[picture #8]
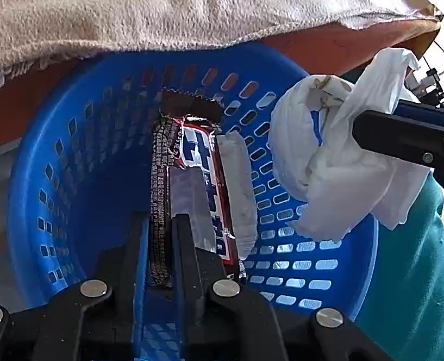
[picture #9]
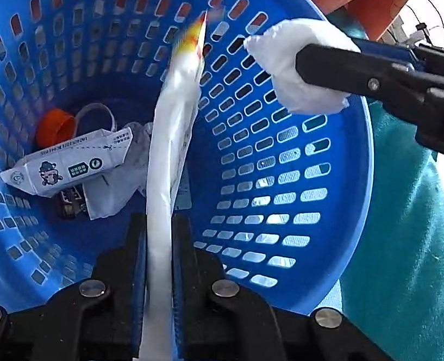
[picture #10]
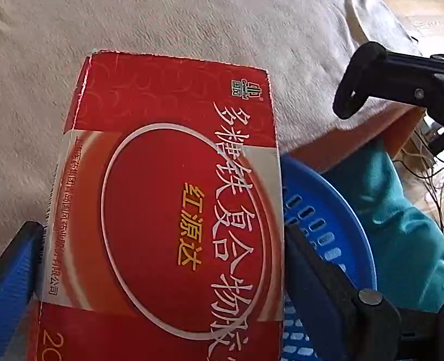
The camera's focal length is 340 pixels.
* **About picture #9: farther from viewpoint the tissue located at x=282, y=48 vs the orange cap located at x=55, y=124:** The orange cap
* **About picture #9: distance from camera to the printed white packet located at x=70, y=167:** 218mm
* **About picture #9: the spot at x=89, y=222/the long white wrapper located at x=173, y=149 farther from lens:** The spot at x=89, y=222
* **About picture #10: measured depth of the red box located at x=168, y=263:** 96mm
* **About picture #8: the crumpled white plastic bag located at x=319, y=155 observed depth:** 151mm
